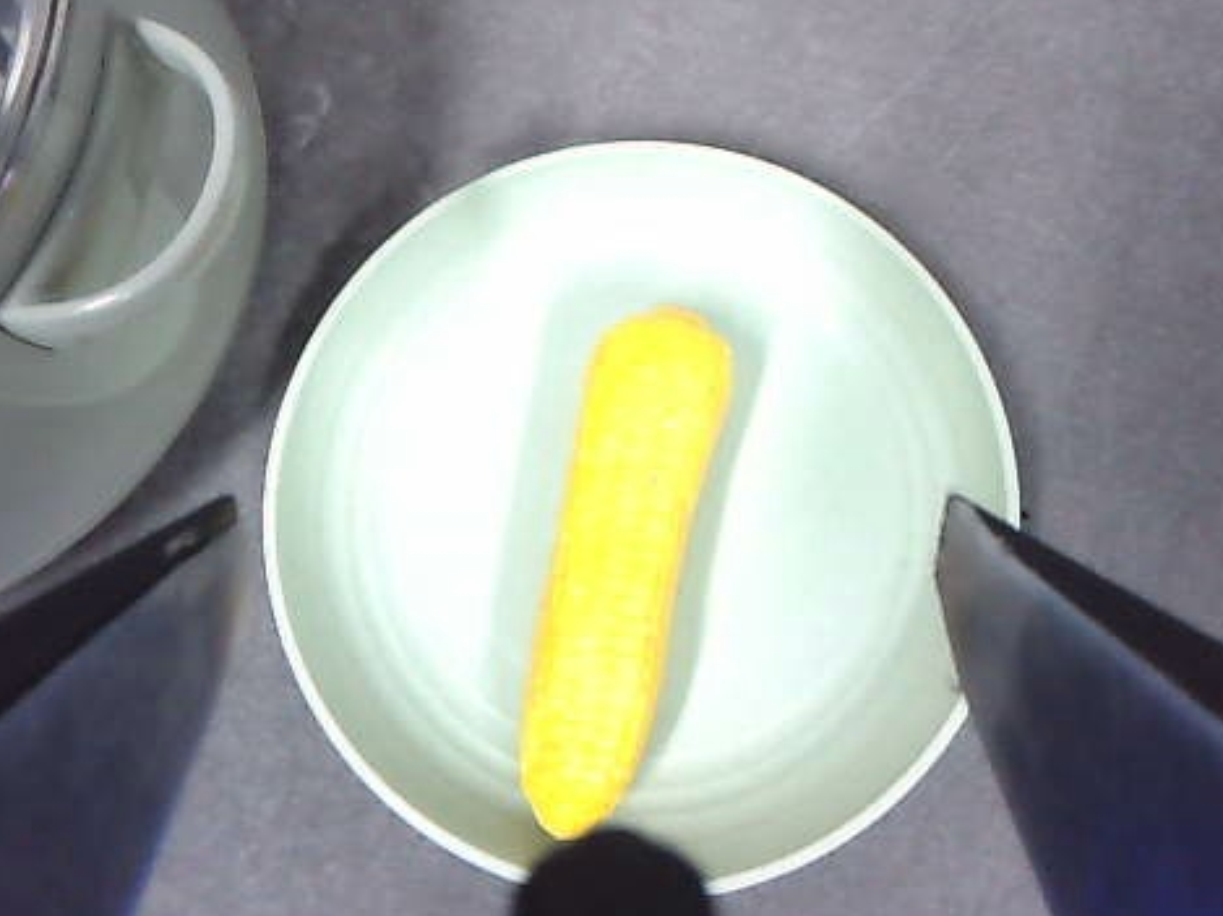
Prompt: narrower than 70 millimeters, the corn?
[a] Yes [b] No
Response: [a] Yes

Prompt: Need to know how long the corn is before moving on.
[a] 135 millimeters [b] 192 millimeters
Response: [a] 135 millimeters

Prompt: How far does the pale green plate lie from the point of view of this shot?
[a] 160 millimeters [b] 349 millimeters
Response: [b] 349 millimeters

